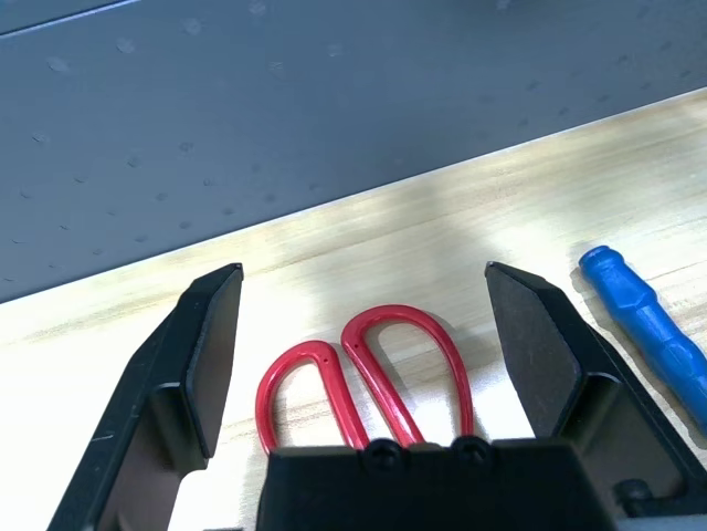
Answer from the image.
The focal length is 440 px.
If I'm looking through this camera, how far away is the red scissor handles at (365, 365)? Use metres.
0.190 metres
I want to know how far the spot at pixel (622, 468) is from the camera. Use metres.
0.079 metres
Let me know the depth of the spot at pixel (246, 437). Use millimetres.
190 millimetres
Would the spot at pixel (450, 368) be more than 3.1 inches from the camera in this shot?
yes
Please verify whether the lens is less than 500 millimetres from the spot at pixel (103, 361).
yes
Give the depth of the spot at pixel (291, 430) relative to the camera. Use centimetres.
18.9 centimetres
